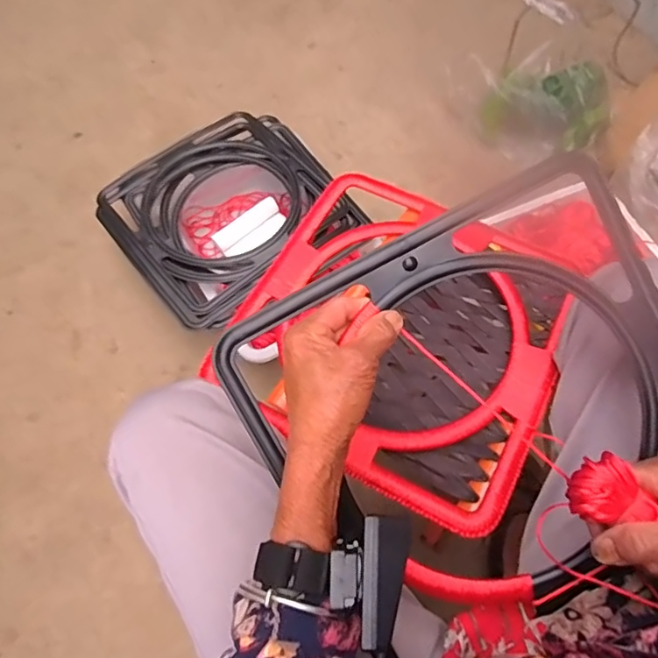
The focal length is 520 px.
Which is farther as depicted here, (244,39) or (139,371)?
(244,39)

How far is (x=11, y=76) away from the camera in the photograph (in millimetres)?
1237

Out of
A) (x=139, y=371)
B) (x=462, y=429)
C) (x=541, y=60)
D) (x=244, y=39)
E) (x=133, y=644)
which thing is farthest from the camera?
(x=244, y=39)

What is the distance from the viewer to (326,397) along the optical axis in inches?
13.04

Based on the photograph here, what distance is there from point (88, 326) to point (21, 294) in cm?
16.9

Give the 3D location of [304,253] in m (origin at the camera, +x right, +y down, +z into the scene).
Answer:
(-0.027, -0.089, 0.612)

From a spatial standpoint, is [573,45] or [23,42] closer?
[573,45]

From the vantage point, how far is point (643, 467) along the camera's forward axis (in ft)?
1.11

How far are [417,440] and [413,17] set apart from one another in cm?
128.6

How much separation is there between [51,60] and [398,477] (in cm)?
129.6

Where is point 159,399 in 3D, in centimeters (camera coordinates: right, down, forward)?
(-13.6, 5.7, 43.6)

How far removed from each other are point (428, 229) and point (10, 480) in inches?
31.22

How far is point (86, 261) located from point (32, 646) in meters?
0.63

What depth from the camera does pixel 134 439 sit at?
42.2 centimetres

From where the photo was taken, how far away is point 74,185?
1.10 metres

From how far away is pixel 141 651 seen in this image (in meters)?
0.80

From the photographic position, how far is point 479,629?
40.9 cm

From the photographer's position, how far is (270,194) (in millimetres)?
1049

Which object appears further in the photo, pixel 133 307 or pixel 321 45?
pixel 321 45

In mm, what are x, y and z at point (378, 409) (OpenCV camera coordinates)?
(53, 83, 531)

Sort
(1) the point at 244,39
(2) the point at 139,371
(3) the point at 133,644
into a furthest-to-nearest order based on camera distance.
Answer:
(1) the point at 244,39 > (2) the point at 139,371 > (3) the point at 133,644

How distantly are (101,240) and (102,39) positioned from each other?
592 mm

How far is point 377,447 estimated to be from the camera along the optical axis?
0.50 meters
